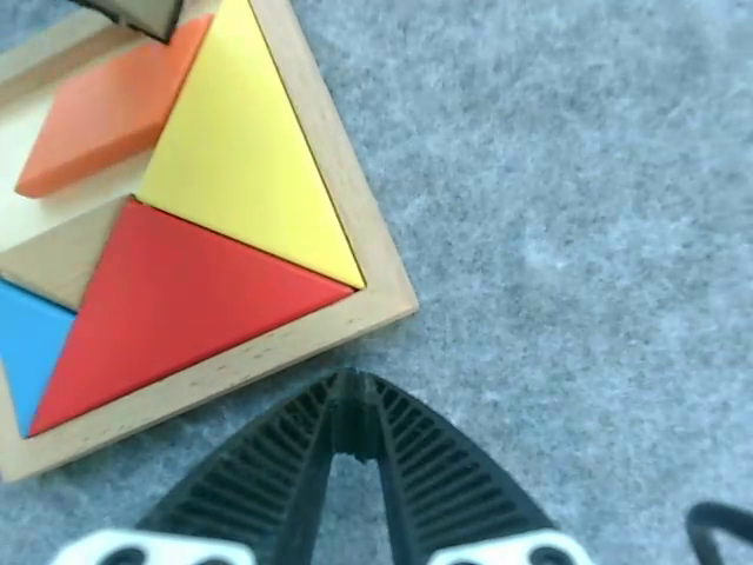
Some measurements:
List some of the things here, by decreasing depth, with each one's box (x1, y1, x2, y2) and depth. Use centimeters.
orange parallelogram block: [15, 15, 212, 198], 14.7 cm
blue triangle block: [0, 280, 75, 438], 14.3 cm
yellow triangle block: [138, 0, 365, 288], 14.1 cm
red triangle block: [32, 201, 353, 434], 13.8 cm
wooden puzzle tray: [0, 0, 418, 481], 13.7 cm

